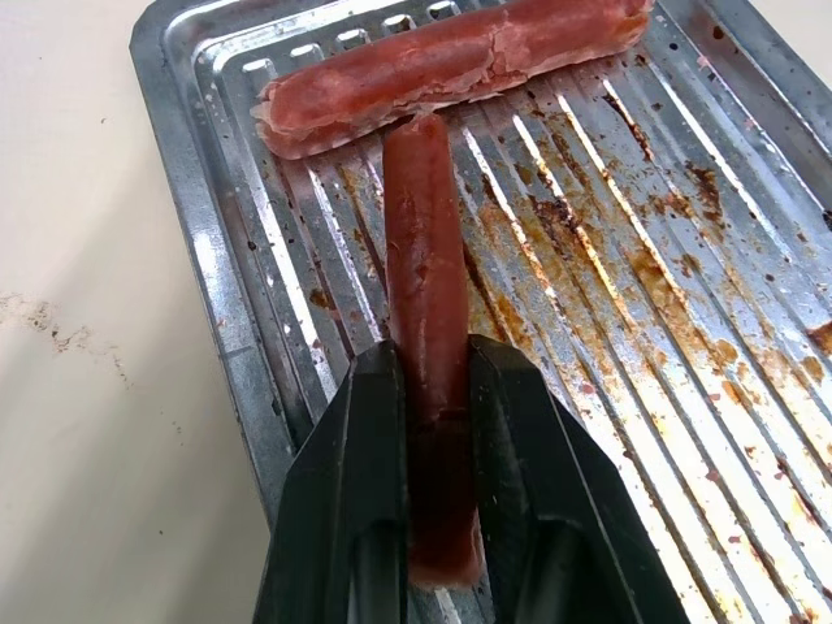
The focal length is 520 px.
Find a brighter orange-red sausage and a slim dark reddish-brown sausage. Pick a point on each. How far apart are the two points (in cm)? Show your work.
Brighter orange-red sausage: at (442, 73), depth: about 12.0 cm
Slim dark reddish-brown sausage: at (425, 300), depth: about 9.6 cm
Gap in the image plane: about 5.3 cm
Depth gap = 12.0 - 9.6 = 2.4 cm
Straight-line distance = sqrt(gap in the image plane^2 + depth gap^2) = sqrt(5.3^2 + 2.4^2) = 5.8 cm
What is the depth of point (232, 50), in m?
0.136
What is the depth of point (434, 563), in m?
0.083
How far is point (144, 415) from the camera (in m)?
0.117
